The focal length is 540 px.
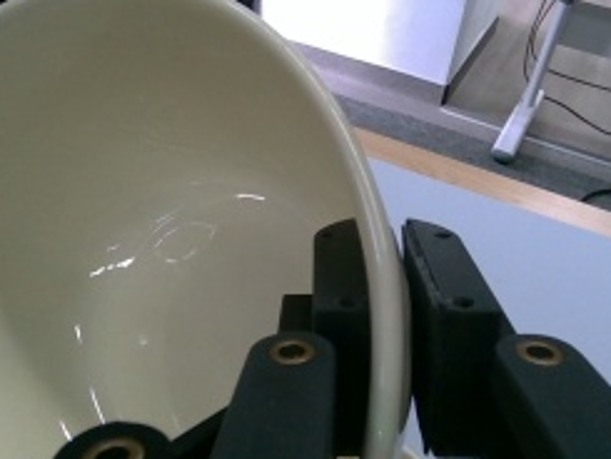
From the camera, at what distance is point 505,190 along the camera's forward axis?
47.8cm

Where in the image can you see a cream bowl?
[96,260]

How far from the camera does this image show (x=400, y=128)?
1.831m

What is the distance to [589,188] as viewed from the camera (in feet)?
5.341

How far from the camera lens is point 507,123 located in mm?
1808

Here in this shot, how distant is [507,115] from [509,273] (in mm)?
1675

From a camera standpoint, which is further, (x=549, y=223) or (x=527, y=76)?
(x=527, y=76)

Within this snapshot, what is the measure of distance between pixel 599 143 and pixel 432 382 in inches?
79.96

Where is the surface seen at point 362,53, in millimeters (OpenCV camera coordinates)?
(211, -641, 1973)

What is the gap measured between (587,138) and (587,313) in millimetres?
1717

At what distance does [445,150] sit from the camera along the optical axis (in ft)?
5.713

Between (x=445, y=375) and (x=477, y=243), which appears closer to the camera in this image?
(x=445, y=375)

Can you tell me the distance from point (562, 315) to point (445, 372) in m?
0.323

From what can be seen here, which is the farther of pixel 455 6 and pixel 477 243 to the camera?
pixel 455 6

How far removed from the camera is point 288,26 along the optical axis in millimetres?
2062

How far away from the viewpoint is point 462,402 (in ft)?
0.235

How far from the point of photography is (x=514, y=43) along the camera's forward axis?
238.0 cm

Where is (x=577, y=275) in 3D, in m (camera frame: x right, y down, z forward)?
(0.197, 0.034, 0.381)
